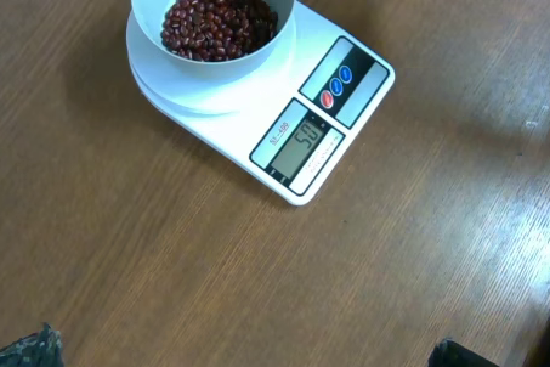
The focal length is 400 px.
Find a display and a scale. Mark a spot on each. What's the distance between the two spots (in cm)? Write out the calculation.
Display: at (305, 139), depth ≈ 33.1 cm
Scale: at (281, 119), depth ≈ 33.1 cm
Gap across the image ≈ 2.6 cm
Depth gap = 33.1 - 33.1 = 0.0 cm
Total distance = √(gap across the image² + depth gap²) = √(2.6² + 0.0²) = 2.6 cm
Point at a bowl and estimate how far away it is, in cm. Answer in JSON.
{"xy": [205, 71], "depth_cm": 28.6}
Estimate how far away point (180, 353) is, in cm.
31.7
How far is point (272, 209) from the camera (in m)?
0.339
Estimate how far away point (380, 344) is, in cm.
31.7
